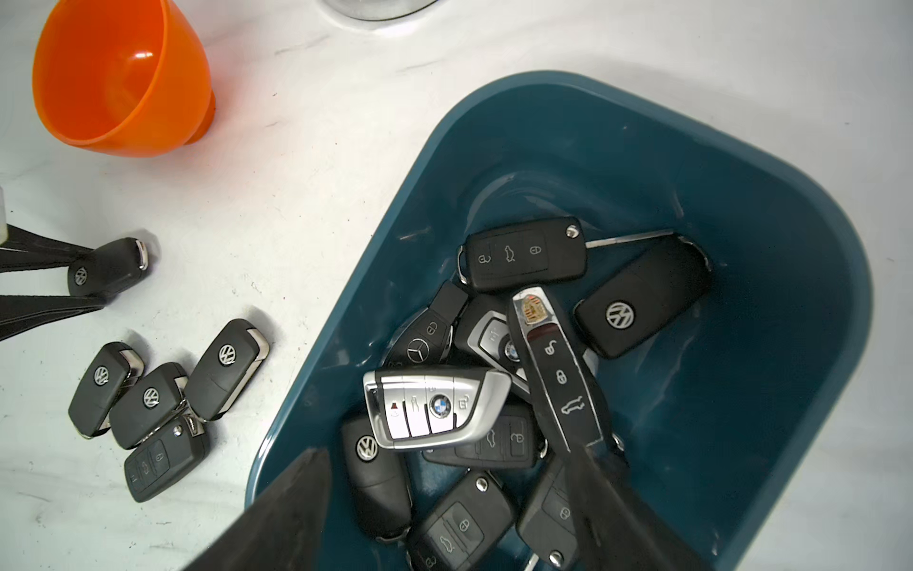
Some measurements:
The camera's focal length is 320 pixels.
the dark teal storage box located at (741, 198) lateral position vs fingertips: right by 11.7 centimeters
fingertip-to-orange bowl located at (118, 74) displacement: left by 24.4 centimeters, up by 11.3 centimeters, forward by 21.2 centimeters
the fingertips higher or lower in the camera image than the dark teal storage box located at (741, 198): lower
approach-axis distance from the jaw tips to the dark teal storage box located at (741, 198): 6.5 centimeters
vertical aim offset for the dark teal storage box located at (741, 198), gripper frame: up by 6.0 centimeters
